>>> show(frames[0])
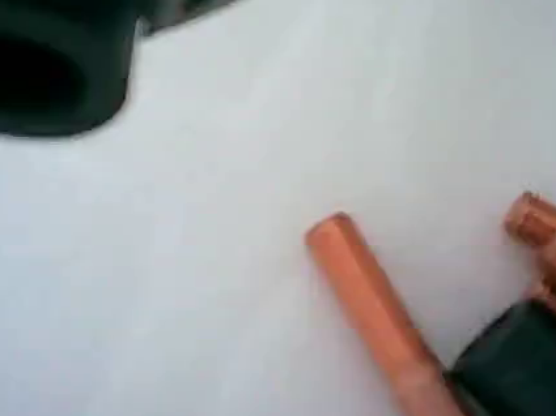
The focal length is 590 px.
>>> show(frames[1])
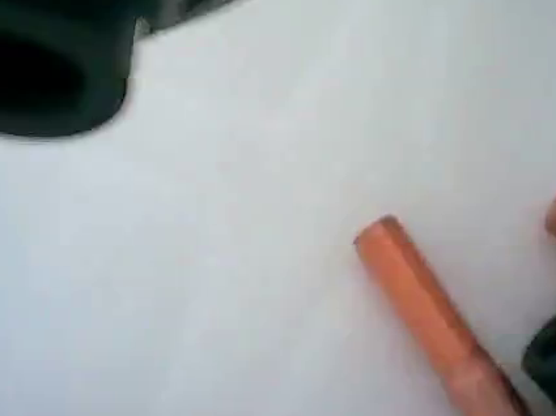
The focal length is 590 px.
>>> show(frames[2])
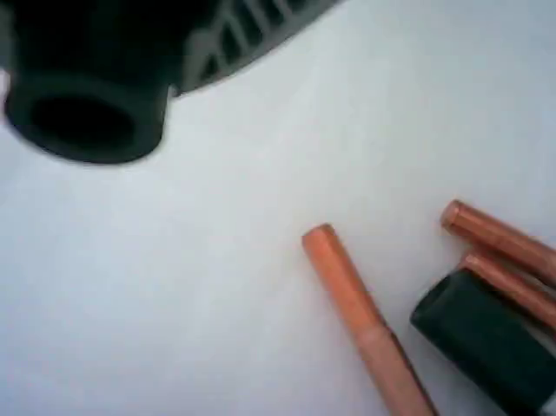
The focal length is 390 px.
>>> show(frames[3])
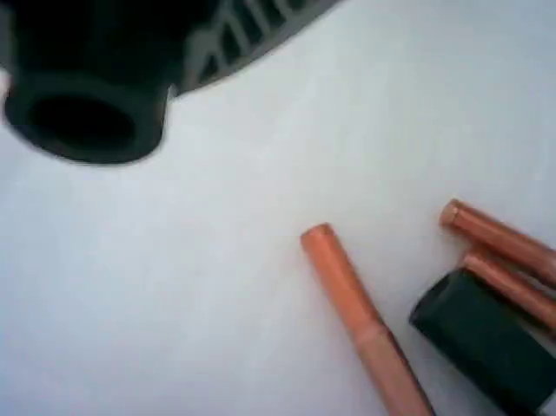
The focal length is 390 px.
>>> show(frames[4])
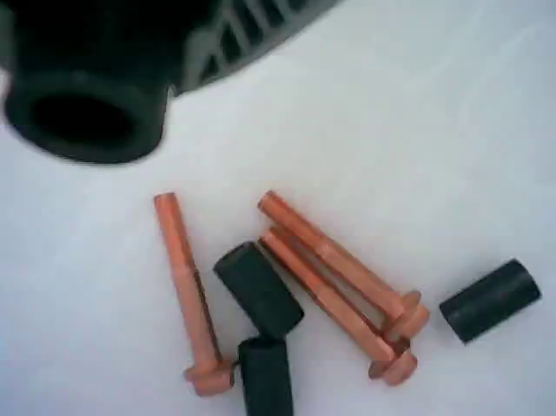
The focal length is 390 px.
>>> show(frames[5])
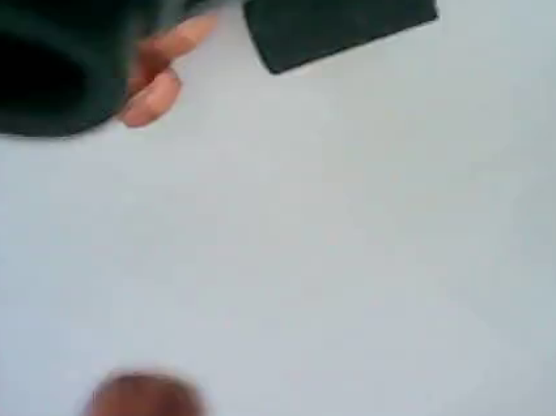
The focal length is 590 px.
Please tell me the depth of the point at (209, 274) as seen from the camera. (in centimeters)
16.4cm
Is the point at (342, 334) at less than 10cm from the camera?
no
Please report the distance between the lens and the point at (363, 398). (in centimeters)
17.5cm
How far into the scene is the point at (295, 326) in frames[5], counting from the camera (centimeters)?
17.2cm
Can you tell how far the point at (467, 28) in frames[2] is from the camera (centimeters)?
21.3cm
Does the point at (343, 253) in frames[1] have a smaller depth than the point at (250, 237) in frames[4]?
yes
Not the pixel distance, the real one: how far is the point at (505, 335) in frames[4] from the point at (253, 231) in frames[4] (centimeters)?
22.0cm
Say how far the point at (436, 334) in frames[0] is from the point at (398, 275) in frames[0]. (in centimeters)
2.9cm
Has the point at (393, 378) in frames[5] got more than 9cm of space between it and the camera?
yes
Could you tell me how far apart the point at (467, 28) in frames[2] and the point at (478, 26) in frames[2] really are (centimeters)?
0.7cm
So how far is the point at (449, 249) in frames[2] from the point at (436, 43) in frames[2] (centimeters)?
11.6cm
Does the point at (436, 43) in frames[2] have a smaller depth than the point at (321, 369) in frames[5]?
no
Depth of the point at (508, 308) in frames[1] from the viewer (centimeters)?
23.5cm
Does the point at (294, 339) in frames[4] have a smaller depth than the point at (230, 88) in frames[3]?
no
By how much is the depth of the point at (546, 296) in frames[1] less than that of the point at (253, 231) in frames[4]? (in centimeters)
9.6cm
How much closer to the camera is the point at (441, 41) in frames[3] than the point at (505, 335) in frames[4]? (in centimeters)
10.3cm
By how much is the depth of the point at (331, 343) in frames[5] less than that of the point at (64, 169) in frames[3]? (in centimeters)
5.7cm
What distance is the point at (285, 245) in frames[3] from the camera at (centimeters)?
23.6cm
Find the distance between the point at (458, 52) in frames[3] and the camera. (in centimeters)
21.6cm
